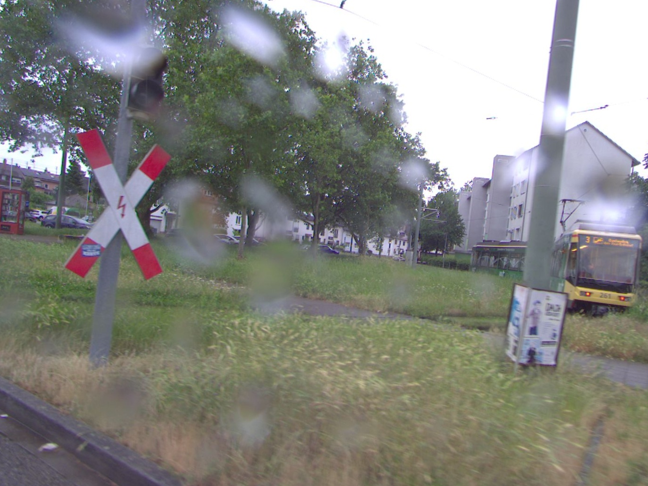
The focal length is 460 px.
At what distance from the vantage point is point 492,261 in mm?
35741

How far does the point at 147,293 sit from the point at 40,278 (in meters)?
1.89

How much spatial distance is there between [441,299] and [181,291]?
22.0 ft

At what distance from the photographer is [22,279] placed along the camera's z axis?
8.87 m

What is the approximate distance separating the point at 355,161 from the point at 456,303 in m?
23.0

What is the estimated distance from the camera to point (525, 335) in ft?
16.8

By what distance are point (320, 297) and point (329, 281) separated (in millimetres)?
1291

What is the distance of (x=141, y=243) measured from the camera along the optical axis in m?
4.50

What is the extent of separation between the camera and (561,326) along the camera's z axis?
17.4 ft

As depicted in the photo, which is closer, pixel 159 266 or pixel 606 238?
pixel 159 266

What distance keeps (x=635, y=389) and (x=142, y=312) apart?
742cm

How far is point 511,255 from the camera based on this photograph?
3257 cm

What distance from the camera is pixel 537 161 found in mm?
5377

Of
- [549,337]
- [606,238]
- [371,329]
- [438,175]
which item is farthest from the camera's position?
[438,175]

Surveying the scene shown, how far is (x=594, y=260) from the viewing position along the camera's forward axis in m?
20.4

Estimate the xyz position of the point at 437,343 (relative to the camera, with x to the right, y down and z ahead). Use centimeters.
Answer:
(138, 116, 544)

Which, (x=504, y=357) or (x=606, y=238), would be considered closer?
(x=504, y=357)

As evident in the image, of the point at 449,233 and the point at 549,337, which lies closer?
the point at 549,337

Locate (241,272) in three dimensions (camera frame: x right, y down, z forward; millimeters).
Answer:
(-2451, 867, 14377)

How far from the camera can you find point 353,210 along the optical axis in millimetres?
46510

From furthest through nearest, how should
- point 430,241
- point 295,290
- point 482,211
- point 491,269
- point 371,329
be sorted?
point 482,211 > point 430,241 > point 491,269 > point 295,290 > point 371,329

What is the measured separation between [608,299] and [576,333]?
6731 millimetres

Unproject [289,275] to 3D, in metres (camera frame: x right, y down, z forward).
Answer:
(-0.99, 0.91, 13.80)
